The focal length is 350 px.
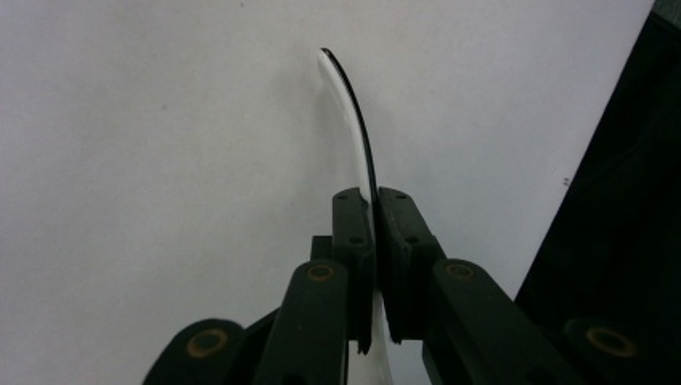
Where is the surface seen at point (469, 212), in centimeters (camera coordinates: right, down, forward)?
(4.9, 0.8, 12.9)

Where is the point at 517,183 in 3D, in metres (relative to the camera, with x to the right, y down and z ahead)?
(0.068, -0.003, 0.132)

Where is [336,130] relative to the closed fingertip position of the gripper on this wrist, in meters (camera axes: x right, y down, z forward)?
(-0.011, -0.028, 0.009)

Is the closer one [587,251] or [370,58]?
[370,58]

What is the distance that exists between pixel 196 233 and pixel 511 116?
122mm

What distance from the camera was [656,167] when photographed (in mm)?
186

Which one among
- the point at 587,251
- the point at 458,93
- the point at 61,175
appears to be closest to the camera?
the point at 61,175

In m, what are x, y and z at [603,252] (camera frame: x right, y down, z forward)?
(0.144, 0.033, 0.188)

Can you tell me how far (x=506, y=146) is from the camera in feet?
0.432

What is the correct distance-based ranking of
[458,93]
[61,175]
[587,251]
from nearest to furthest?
[61,175] < [458,93] < [587,251]

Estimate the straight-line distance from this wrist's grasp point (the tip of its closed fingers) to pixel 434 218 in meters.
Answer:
0.028

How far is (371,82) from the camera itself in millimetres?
124

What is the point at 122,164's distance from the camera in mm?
111

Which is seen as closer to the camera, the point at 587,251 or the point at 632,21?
the point at 632,21

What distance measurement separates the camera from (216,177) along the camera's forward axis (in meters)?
0.116

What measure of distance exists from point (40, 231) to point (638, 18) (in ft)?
0.769

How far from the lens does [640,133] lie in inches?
7.31

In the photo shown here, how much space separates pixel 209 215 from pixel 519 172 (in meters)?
0.114

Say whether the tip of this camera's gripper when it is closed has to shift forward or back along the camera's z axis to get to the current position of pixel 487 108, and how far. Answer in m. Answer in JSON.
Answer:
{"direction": "forward", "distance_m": 0.018}

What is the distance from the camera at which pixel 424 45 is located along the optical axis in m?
0.128

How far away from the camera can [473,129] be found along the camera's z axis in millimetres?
130

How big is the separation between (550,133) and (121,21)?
158 mm

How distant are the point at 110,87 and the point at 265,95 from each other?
50 mm

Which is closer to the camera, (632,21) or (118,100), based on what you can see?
(118,100)

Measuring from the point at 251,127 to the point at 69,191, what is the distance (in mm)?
60

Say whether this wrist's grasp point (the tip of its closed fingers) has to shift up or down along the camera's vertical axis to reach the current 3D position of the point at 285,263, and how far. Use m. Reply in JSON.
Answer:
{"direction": "down", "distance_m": 0.018}

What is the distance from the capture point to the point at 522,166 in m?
0.132
